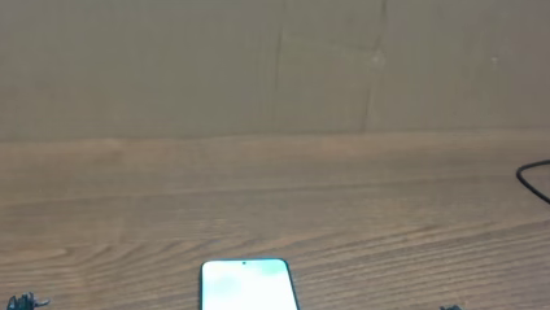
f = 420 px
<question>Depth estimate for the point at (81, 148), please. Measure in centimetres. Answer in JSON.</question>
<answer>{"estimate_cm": 55.6}</answer>
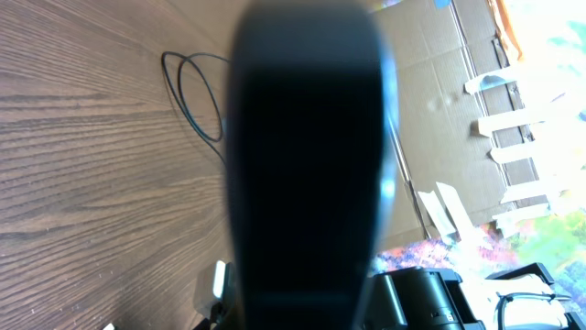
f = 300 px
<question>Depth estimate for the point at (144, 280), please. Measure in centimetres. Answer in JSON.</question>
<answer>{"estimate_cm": 30.9}</answer>
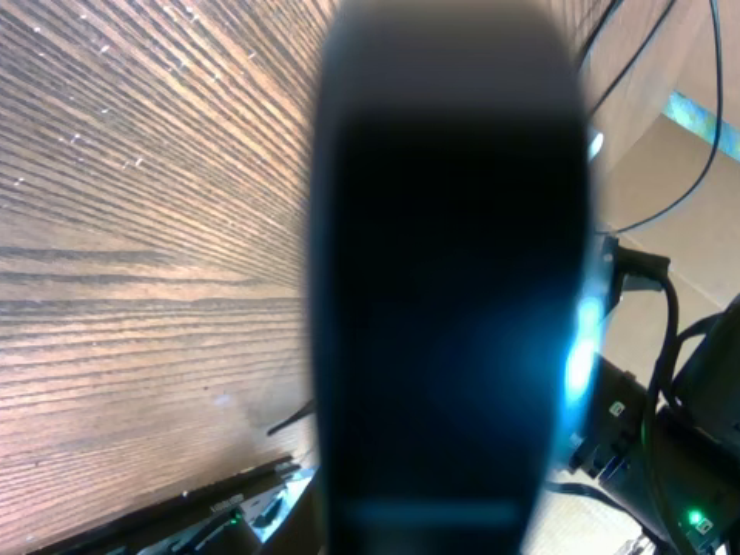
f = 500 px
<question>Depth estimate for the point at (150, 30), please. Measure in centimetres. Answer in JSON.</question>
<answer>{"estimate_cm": 14.0}</answer>
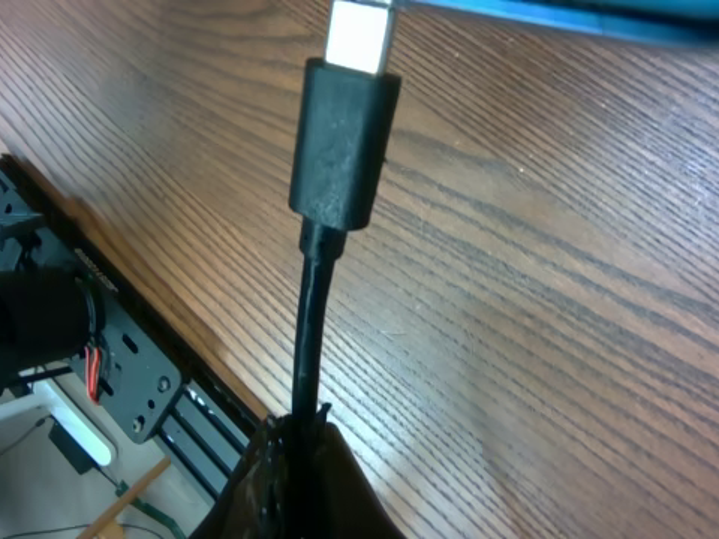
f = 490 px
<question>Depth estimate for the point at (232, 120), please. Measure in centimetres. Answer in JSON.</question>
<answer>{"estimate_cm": 28.6}</answer>
